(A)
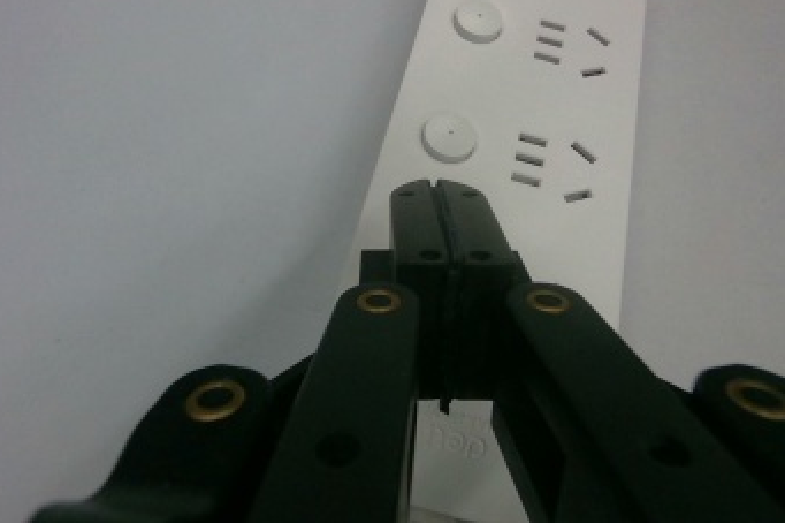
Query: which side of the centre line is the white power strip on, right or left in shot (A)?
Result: Right
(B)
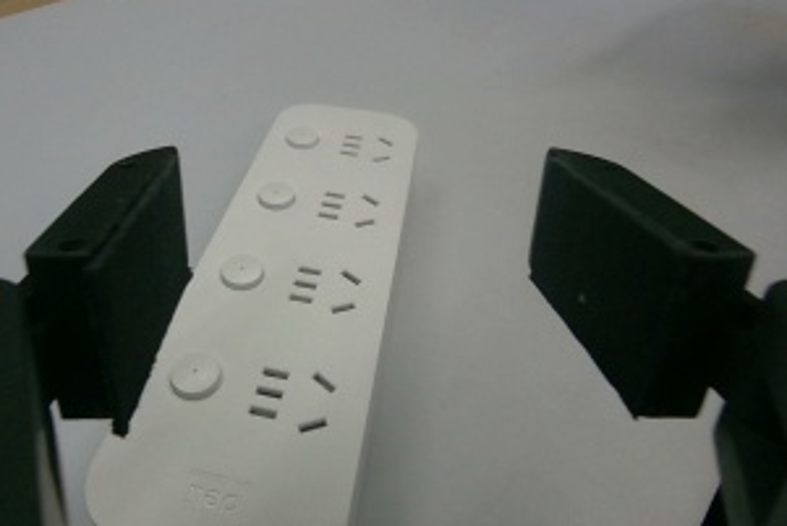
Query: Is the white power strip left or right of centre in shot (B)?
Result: Left
